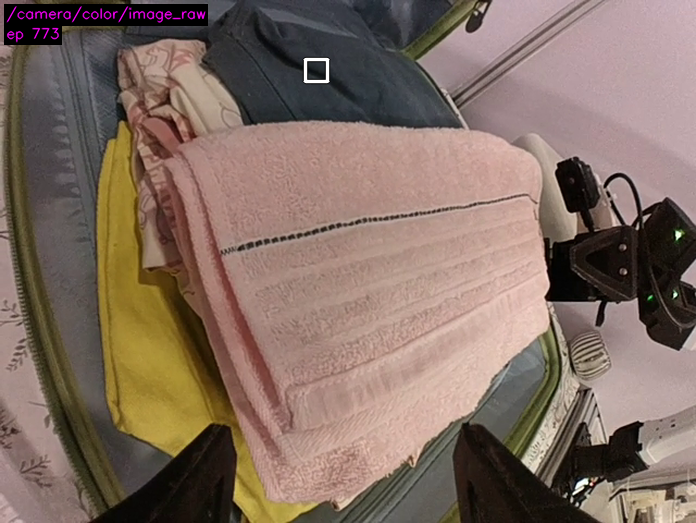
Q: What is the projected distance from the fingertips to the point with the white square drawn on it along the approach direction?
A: 17.9 cm
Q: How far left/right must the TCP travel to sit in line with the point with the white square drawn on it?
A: Left 1.8 cm
